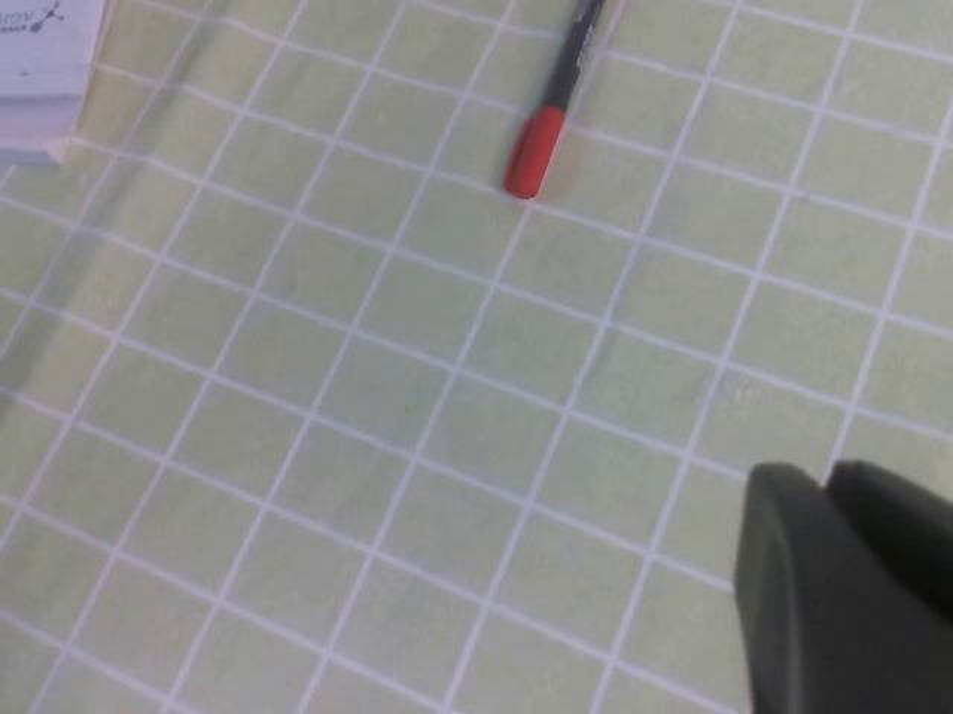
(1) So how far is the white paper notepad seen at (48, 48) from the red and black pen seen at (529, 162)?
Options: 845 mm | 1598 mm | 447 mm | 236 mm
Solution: 236 mm
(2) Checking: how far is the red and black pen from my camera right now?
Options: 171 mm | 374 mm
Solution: 374 mm
